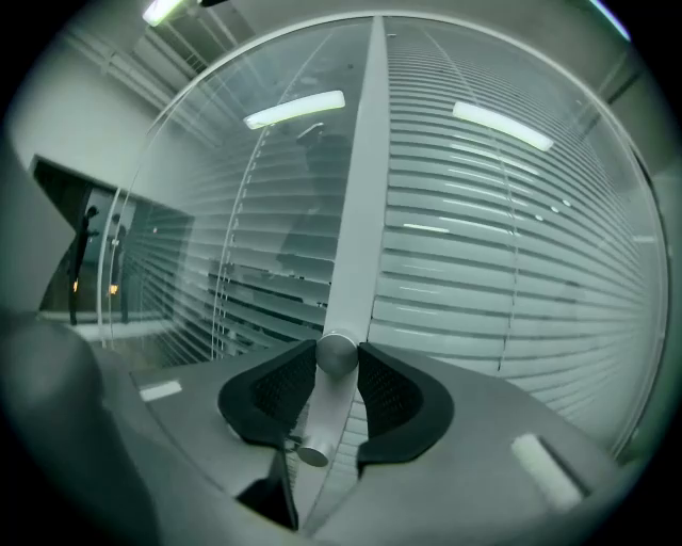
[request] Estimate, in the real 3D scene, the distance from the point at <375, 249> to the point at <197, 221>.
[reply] Roughly 28.2 cm.
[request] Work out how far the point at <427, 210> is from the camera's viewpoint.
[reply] Roughly 12.4 cm.
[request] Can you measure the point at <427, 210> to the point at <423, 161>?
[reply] Roughly 5.6 cm.
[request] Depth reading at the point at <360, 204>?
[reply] Roughly 13.0 cm.
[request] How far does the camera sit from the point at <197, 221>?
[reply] Roughly 20.7 cm.
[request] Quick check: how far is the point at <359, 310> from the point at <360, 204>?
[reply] Roughly 8.8 cm.
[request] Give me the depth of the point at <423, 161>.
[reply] Roughly 13.0 cm.
